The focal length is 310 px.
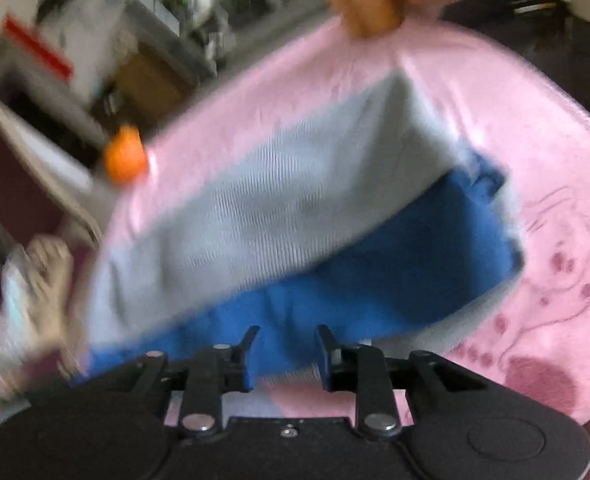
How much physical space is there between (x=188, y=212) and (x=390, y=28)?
36.0 centimetres

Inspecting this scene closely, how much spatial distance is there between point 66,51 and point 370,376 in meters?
3.08

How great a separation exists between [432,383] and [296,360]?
12.4 centimetres

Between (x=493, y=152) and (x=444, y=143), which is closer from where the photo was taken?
(x=444, y=143)

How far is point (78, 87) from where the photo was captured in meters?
2.05

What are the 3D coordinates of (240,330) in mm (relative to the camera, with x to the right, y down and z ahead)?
(-37, 62, 205)

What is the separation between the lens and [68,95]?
8.472ft

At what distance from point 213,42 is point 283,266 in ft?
7.51

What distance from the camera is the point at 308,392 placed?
0.576 ft

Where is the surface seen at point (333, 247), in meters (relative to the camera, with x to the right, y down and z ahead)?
(0.024, 0.004, 0.194)

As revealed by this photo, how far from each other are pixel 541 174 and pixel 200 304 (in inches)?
10.68

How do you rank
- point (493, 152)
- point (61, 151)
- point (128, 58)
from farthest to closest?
point (61, 151), point (128, 58), point (493, 152)

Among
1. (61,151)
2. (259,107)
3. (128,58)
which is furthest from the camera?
(61,151)

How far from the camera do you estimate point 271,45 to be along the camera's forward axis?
172.5 centimetres

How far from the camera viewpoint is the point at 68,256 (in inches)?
19.00

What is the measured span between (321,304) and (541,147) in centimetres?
19.9

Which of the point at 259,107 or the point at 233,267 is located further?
the point at 259,107

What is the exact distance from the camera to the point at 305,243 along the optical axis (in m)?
0.21

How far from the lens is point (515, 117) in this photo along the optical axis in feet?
0.62

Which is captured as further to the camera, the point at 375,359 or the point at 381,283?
the point at 381,283

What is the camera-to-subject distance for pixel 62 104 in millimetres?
2690

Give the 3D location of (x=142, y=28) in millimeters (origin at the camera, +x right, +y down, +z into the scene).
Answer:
(-1077, -1541, 1648)

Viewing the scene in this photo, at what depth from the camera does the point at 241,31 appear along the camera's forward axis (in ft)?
6.10
